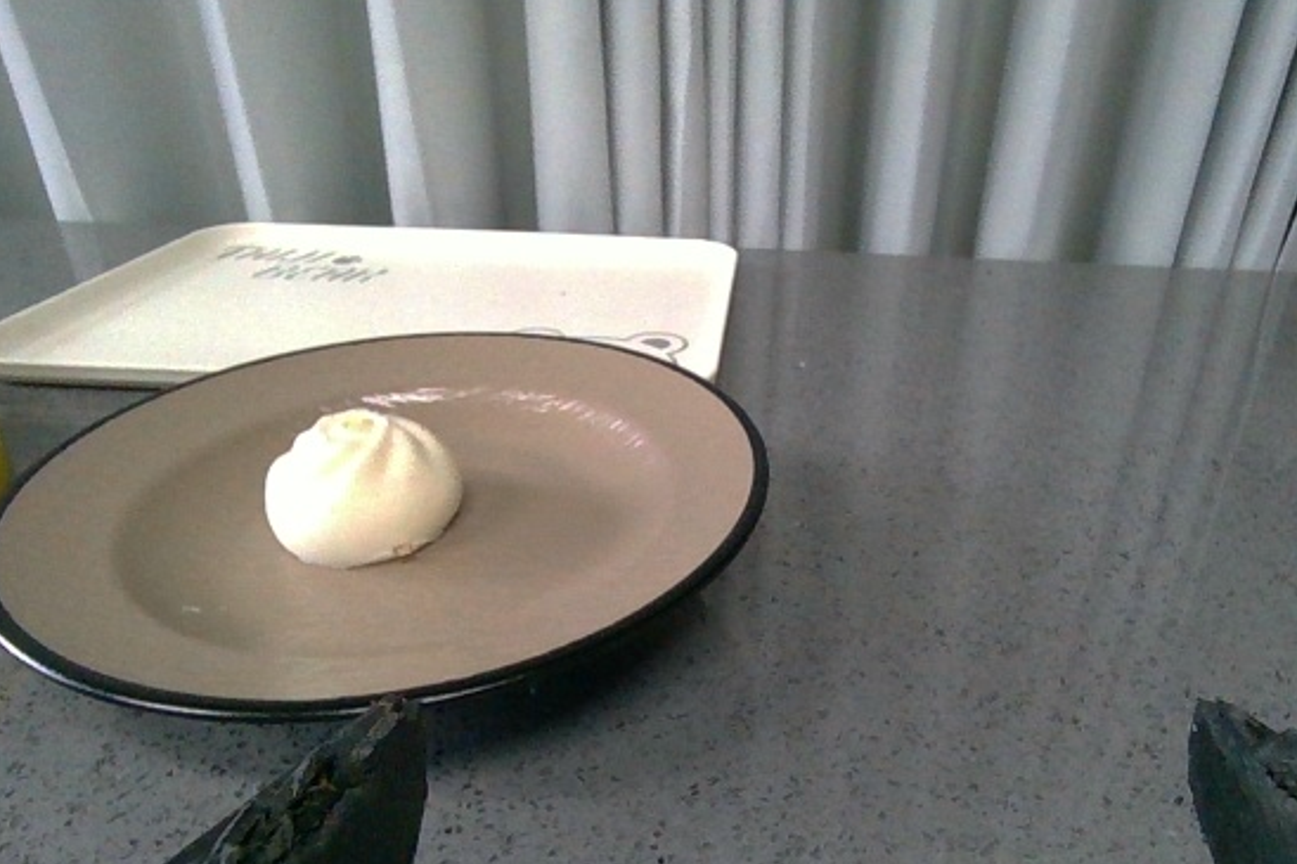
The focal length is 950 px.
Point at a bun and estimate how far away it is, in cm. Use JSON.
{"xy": [368, 486], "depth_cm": 27.4}
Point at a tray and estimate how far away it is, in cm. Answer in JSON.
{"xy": [498, 289], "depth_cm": 60.4}
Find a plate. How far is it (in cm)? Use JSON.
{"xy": [595, 491], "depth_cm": 32.1}
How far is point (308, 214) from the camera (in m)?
0.73
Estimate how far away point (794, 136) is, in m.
0.67
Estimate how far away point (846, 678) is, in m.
0.28
